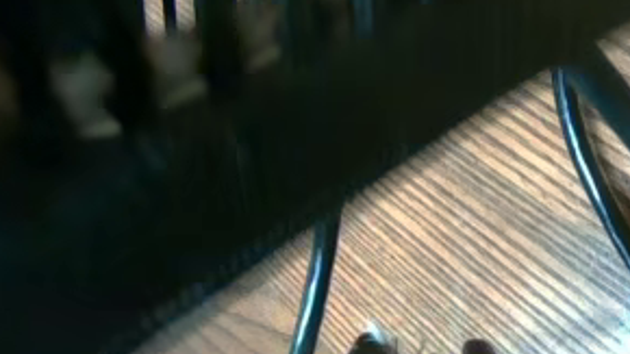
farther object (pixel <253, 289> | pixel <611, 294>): pixel <253, 289>
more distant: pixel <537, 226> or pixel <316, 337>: pixel <316, 337>
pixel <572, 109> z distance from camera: 15 cm
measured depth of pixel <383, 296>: 21 cm
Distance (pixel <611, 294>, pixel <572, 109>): 4 cm
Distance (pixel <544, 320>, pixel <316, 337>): 9 cm
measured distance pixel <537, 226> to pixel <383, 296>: 6 cm
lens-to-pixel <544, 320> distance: 17 cm
